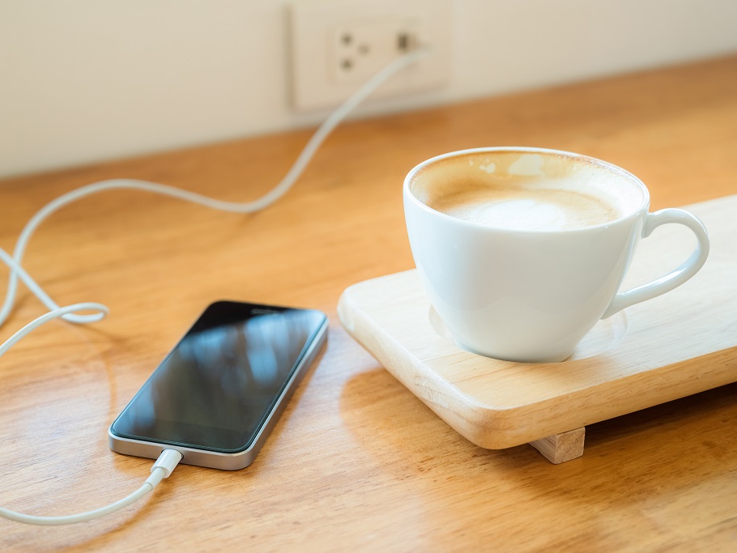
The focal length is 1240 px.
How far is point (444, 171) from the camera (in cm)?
53.1
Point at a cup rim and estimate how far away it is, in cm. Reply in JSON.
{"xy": [527, 149], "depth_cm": 54.2}
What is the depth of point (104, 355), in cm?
57.8
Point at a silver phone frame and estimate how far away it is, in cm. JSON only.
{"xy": [257, 439], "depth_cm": 50.5}
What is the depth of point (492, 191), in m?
0.531
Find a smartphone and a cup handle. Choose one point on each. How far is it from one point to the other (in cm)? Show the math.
Smartphone: at (222, 385), depth ≈ 53.7 cm
Cup handle: at (675, 274), depth ≈ 51.2 cm
Gap in the image plane ≈ 19.5 cm
Depth gap = 53.7 - 51.2 = 2.5 cm
Distance = √(gap in the image plane² + depth gap²) = √(19.5² + 2.5²) = 19.7 cm
